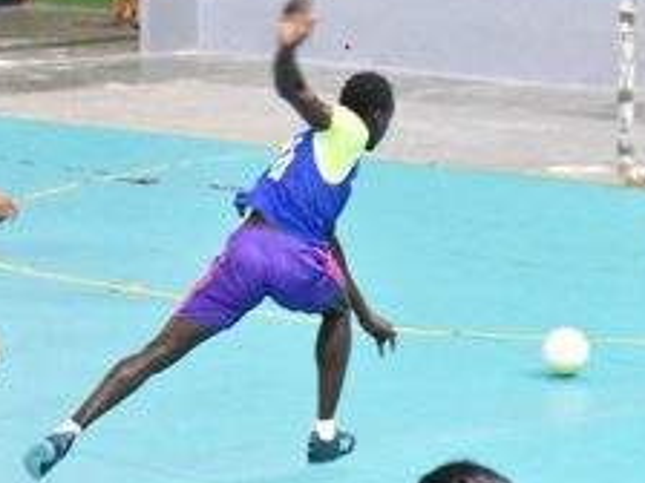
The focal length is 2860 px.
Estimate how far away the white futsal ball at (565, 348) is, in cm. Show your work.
Opposite edges: (540, 351), (590, 351)
Real size ≈ 26.3 cm
Size in pixels = 590 − 540 = 50 px
Depth = focal length × real size ÷ size in pixels = 2860 × 26.3 ÷ 50 = 1504.4 cm
